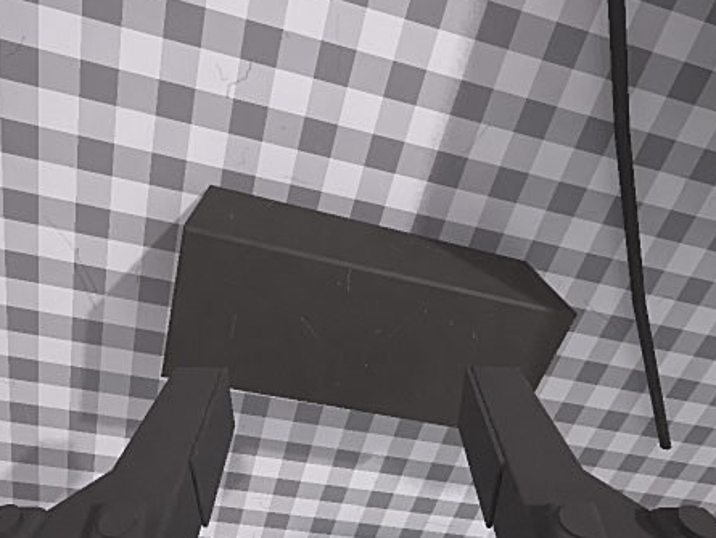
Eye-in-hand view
For the spot at pixel (649, 226) versus the box at (351, 310), the deeper object is the spot at pixel (649, 226).
The spot at pixel (57, 216) sits 12.7 cm from the camera.
Seen from the camera, the spot at pixel (306, 13) lies at a depth of 11.3 cm.
The depth of the spot at pixel (510, 342) is 11.9 cm.
The z-distance from the camera to the spot at pixel (28, 269) is 13.3 cm.
The depth of the spot at pixel (710, 148) is 13.7 cm.
